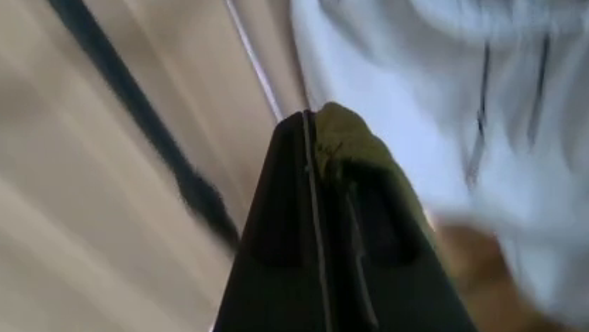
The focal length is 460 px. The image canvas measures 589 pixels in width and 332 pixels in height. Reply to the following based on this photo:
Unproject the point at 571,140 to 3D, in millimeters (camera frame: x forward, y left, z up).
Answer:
(465, -277, 26)

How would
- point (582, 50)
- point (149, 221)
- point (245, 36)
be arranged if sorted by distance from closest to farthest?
point (582, 50), point (245, 36), point (149, 221)

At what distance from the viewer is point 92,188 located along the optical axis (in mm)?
638

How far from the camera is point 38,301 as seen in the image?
2.487 feet

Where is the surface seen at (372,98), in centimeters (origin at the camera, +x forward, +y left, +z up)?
(48.1, -8.0, 7.1)

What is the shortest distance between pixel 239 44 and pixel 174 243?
39.1cm

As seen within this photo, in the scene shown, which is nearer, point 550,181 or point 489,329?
point 550,181

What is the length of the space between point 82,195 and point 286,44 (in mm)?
353

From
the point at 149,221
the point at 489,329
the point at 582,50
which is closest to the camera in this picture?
the point at 582,50

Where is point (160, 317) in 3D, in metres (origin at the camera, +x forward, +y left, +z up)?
(0.947, 0.275, -0.308)

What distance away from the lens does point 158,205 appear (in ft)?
2.308

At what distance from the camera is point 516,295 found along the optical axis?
106.6 cm

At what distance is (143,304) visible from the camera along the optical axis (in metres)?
0.889

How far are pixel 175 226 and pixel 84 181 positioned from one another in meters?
0.180

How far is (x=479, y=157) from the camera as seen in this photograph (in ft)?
1.774

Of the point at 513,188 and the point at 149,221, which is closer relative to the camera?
the point at 513,188

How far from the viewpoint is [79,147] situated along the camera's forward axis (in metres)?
0.576

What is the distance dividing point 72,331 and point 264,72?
625 mm

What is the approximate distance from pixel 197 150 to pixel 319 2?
34.3 cm

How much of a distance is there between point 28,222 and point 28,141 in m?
0.146

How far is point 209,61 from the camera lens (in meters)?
0.563

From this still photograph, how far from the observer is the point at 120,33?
0.508 meters
